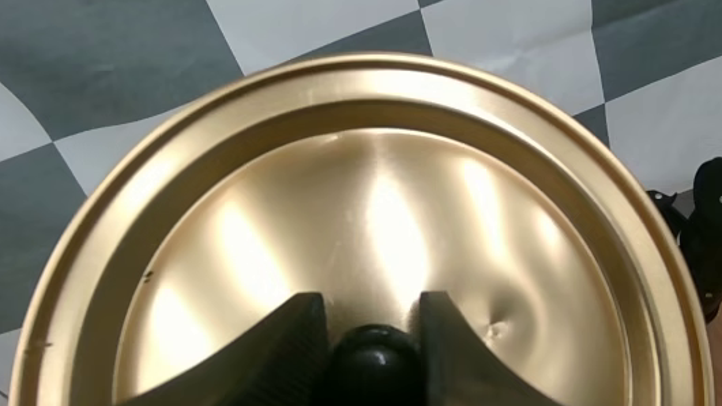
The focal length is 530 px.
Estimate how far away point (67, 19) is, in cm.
37.4
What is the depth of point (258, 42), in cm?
42.5
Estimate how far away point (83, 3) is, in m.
0.374
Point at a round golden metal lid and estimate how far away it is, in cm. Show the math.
Location: (371, 180)
Edges: (65, 232), (692, 293)
Size in pixels = √((692 - 65)² + (293 - 232)²) = 630 px
Real size ≈ 16.0 cm
Distance from the camera = focal length × real size / size in pixels = 530 × 16.0 / 630 = 13.5 cm
